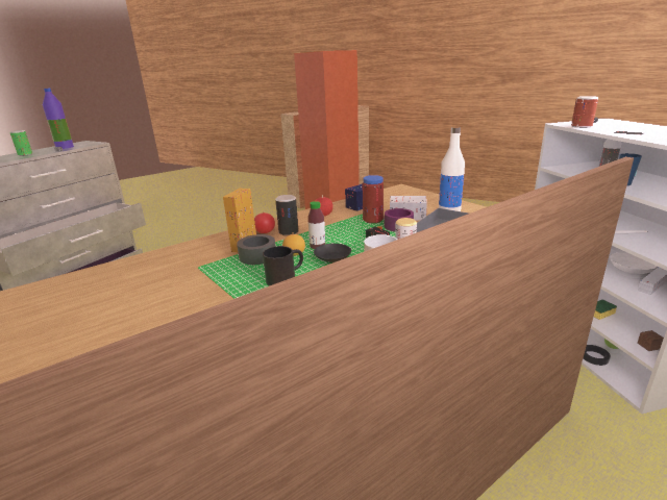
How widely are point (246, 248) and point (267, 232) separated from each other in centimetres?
22.5

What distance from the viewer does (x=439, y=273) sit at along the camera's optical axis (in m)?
0.760

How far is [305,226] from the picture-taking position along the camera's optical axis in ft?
4.712

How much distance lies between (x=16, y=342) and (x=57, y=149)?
68.65 inches

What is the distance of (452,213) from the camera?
1408 mm

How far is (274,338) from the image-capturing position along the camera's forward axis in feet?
1.886

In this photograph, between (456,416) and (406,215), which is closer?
(456,416)

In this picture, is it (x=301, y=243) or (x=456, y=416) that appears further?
(x=301, y=243)

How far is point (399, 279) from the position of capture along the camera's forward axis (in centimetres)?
69.8

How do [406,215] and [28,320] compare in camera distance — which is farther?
[406,215]

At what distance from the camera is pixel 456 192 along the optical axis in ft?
4.625

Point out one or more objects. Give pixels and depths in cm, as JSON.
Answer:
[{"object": "can", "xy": [287, 215], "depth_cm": 133.1}, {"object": "bowl", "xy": [332, 252], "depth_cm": 121.8}, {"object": "box", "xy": [239, 216], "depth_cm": 121.3}, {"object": "jar", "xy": [372, 199], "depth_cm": 139.0}]

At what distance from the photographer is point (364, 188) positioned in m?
1.392

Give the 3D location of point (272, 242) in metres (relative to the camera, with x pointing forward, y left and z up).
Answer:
(1.195, 0.174, 0.022)

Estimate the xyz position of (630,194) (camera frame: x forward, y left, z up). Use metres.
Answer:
(1.430, -1.012, 0.190)

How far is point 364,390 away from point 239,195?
2.286 ft

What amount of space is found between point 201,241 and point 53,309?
463 mm

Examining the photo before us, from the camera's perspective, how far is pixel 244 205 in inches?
48.57
